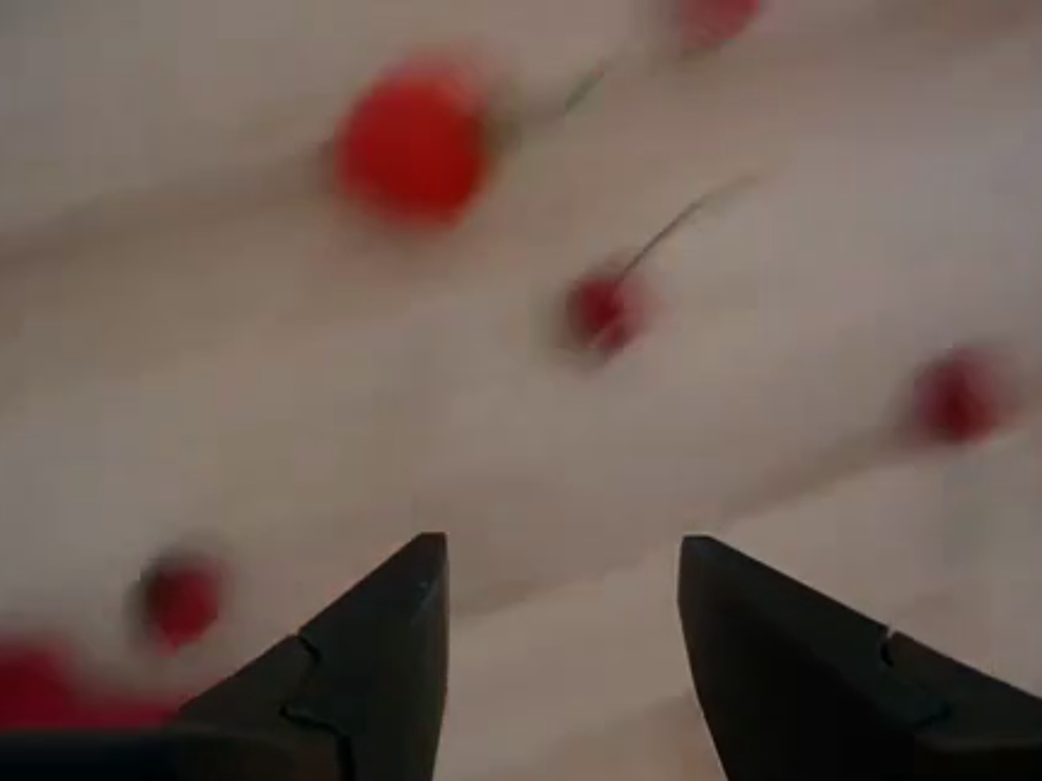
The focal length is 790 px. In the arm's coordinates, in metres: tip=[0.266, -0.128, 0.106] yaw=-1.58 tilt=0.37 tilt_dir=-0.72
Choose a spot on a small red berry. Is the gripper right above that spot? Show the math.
Small red berry: at (184, 579)
Spot straight below the gripper: (426, 478)
Gap right in the picture ≈ -0.069 m
Gap up in the picture ≈ -0.027 m
Picture right, in the arm's axes = (cos(yaw), sin(yaw)) = (cos(-1.58), sin(-1.58)) = (-0.009, -1.000)
Picture up, in the arm's axes = (-sin(yaw), cos(yaw)) = (1.000, -0.009)
Move = gap right × picture right + gap up × picture up = -0.069 × (-0.009, -1.000) + (-0.027) × (1.000, -0.009) = (-0.026, 0.069) m
New position = tip + move = (0.266, -0.128) + (-0.026, 0.069) = (0.240, -0.059) m
Distance to move = √((-0.026)² + 0.069²) = 0.074 m
Lined up (within 0.02 m)? 0.074 ≥ 0.02, so no
